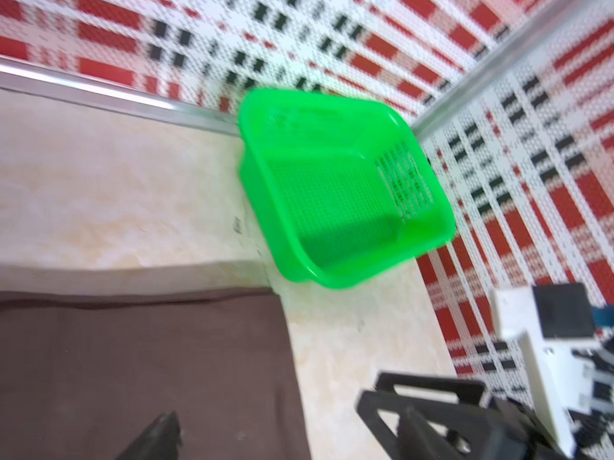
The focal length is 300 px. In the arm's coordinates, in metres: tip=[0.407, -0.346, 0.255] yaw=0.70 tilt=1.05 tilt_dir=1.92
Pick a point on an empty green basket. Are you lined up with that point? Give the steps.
Empty green basket: at (335, 277)
Where the gripper would land if lowered straight down: (150, 428)
Error right in the image ≈ 0.159 m
Error up in the image ≈ 0.145 m
Image right, in the arm's axes = (cos(yaw), sin(yaw)) = (cos(0.70), sin(0.70)) = (0.765, 0.644)
Image up, in the arm's axes = (-sin(yaw), cos(yaw)) = (-0.644, 0.765)
Move = error right × image right + error up × image up = 0.159 × (0.765, 0.644) + 0.145 × (-0.644, 0.765) = (0.028, 0.213) m
Target = tip + move = (0.407, -0.346) + (0.028, 0.213) = (0.435, -0.133) m
Distance to move = √(0.028² + 0.213²) = 0.215 m
Lined up (within 0.02 m)? 0.215 ≥ 0.02, so no
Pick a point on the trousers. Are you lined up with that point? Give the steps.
Trousers: at (60, 389)
Where the gripper would land if lowered straight down: (150, 428)
Error right in the image ≈ -0.078 m
Error up in the image ≈ 0.028 m
Image right, in the arm's axes = (cos(yaw), sin(yaw)) = (cos(0.70), sin(0.70)) = (0.765, 0.644)
Image up, in the arm's axes = (-sin(yaw), cos(yaw)) = (-0.644, 0.765)
Move = error right × image right + error up × image up = -0.078 × (0.765, 0.644) + 0.028 × (-0.644, 0.765) = (-0.078, -0.029) m
Target = tip + move = (0.407, -0.346) + (-0.078, -0.029) = (0.329, -0.375) m
Distance to move = √((-0.078)² + (-0.029)²) = 0.083 m
Lined up (within 0.02 m)? 0.083 ≥ 0.02, so no
